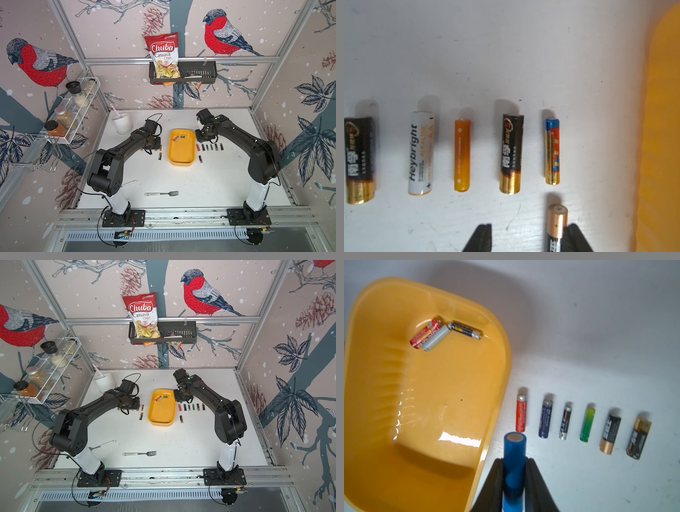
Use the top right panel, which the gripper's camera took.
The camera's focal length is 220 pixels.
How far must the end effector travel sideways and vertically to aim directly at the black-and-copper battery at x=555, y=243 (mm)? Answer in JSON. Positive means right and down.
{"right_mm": 18, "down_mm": 56}
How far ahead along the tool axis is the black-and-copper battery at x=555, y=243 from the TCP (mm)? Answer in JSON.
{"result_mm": 32}
